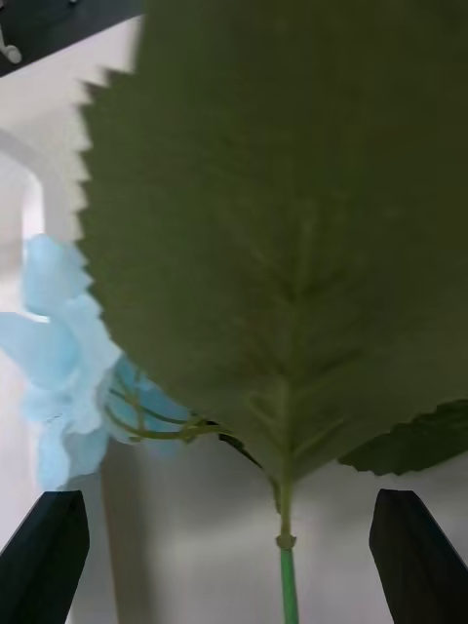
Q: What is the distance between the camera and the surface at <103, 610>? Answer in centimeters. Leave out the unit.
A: 12.8
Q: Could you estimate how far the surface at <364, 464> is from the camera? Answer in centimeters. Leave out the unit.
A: 14.9
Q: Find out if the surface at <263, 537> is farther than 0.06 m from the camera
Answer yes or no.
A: yes
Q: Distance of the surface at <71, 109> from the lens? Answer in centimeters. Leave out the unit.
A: 27.7
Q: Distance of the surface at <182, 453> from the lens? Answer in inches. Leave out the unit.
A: 6.6
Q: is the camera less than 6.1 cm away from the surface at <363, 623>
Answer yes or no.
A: no
